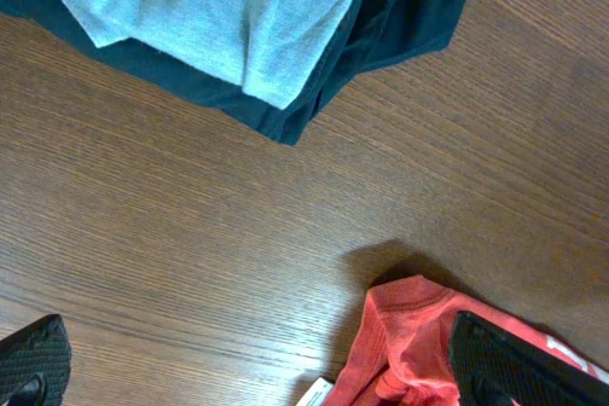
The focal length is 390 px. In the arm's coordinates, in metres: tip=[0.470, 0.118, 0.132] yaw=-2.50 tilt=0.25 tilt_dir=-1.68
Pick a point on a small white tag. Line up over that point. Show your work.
Small white tag: pixel (324, 386)
Going straight down, the gripper lands at: (220, 190)
Gap right in the image ≈ 0.072 m
Gap up in the image ≈ -0.150 m
Image right, in the arm's axes = (cos(yaw), sin(yaw)) = (cos(-2.50), sin(-2.50)) = (-0.801, -0.598)
Image up, in the arm's axes = (-sin(yaw), cos(yaw)) = (0.598, -0.801)
Move = gap right · image right + gap up · image up = 0.072 · (-0.801, -0.598) + (-0.150) · (0.598, -0.801) = (-0.147, 0.077) m
Target = tip + move = (0.470, 0.118) + (-0.147, 0.077) = (0.323, 0.195) m
Distance to move = √((-0.147)² + 0.077²) = 0.166 m
Lined up already (within 0.02 m)? 0.166 ≥ 0.02, so no
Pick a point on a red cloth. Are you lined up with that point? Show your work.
Red cloth: pixel (396, 377)
Going straight down, the gripper lands at: (220, 190)
Gap right in the image ≈ 0.107 m
Gap up in the image ≈ -0.120 m
Image right, in the arm's axes = (cos(yaw), sin(yaw)) = (cos(-2.50), sin(-2.50)) = (-0.801, -0.598)
Image up, in the arm's axes = (-sin(yaw), cos(yaw)) = (0.598, -0.801)
Move = gap right · image right + gap up · image up = 0.107 · (-0.801, -0.598) + (-0.120) · (0.598, -0.801) = (-0.157, 0.032) m
Target = tip + move = (0.470, 0.118) + (-0.157, 0.032) = (0.313, 0.150) m
Distance to move = √((-0.157)² + 0.032²) = 0.160 m
Lined up (within 0.02 m)? 0.160 ≥ 0.02, so no
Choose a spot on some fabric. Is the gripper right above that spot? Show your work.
Fabric: pixel (243, 25)
Going straight down, the gripper lands at: (220, 190)
Gap right in the image ≈ 0.005 m
Gap up in the image ≈ 0.079 m
Image right, in the arm's axes = (cos(yaw), sin(yaw)) = (cos(-2.50), sin(-2.50)) = (-0.801, -0.598)
Image up, in the arm's axes = (-sin(yaw), cos(yaw)) = (0.598, -0.801)
Move = gap right · image right + gap up · image up = 0.005 · (-0.801, -0.598) + 0.079 · (0.598, -0.801) = (0.043, -0.066) m
Target = tip + move = (0.470, 0.118) + (0.043, -0.066) = (0.513, 0.052) m
Distance to move = √(0.043² + (-0.066)²) = 0.079 m
Lined up (within 0.02 m)? 0.079 ≥ 0.02, so no
